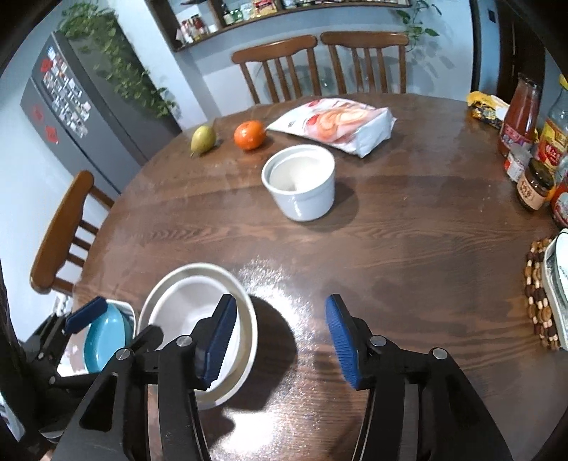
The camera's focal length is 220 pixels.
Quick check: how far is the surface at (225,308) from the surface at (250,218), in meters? 0.21 meters
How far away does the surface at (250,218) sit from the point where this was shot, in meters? 0.30 meters
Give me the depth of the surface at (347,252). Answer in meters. 0.23 meters
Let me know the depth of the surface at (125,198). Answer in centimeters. 48 centimeters
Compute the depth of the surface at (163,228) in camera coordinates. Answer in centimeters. 35 centimeters
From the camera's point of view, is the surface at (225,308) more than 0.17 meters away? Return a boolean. false
